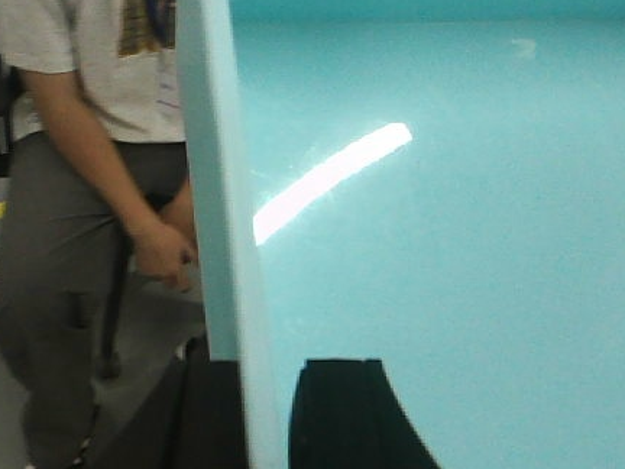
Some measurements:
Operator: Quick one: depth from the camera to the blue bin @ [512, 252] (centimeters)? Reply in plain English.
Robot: That's 23.1 centimetres.
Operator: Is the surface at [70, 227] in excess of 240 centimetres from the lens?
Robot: no
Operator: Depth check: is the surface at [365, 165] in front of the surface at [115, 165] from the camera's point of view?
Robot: yes
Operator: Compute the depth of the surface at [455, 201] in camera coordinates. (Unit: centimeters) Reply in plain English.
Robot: 23.5 centimetres from the camera.
